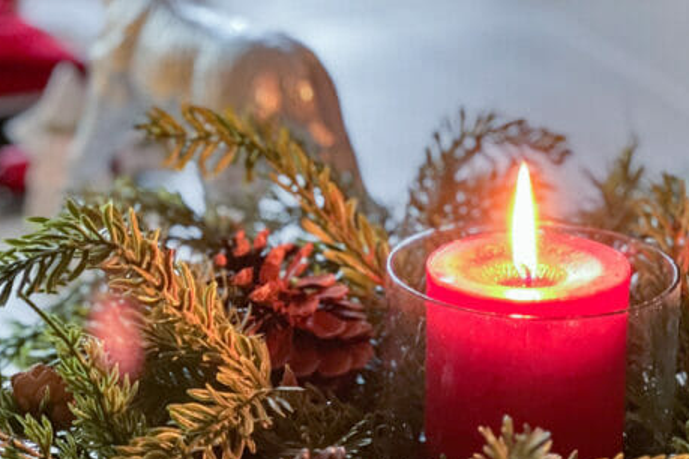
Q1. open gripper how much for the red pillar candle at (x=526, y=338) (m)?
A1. The red pillar candle at (x=526, y=338): about 0.072 m.

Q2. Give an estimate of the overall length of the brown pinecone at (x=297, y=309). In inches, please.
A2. Best guess, 2.8 in.

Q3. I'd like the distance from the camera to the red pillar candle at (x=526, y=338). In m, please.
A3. Around 0.910 m.

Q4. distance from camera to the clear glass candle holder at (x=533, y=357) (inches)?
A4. Somewhere near 35.9 in.

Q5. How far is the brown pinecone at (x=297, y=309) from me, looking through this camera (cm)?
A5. About 99.6 cm.

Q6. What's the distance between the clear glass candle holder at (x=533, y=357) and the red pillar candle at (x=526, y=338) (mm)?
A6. About 8 mm.

